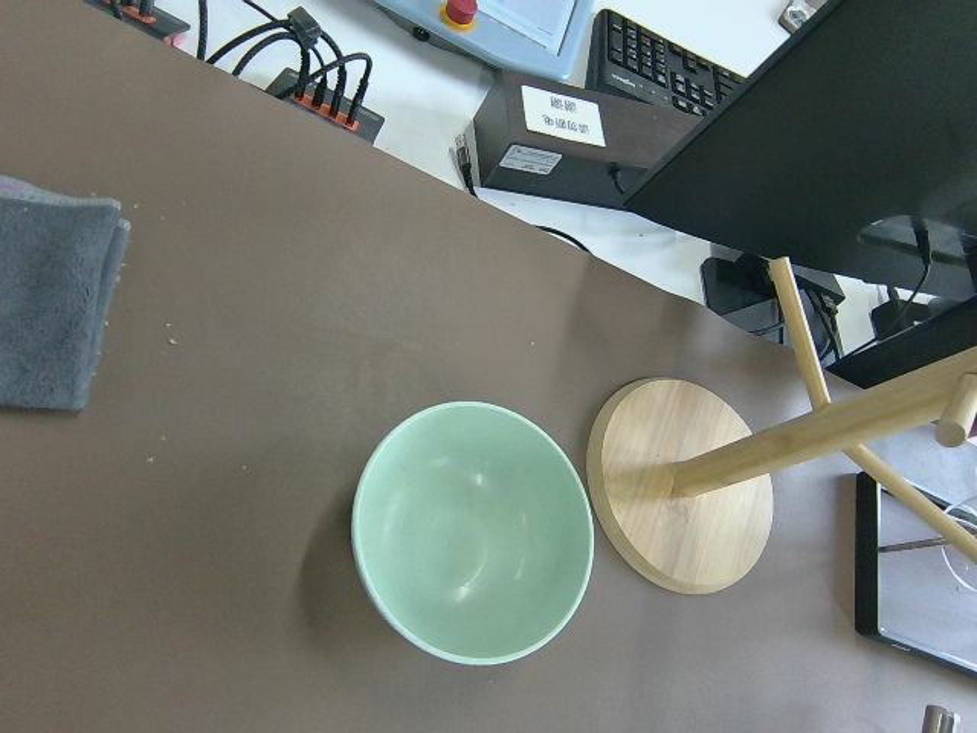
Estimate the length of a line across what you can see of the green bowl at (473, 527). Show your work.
Actual span ≈ 13.1 cm
Opposite edges: (473, 403), (473, 663)
Span in pixels = 663 - 403 = 260 px
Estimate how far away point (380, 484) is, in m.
0.37
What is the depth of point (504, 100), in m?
0.62
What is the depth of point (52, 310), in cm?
36.0
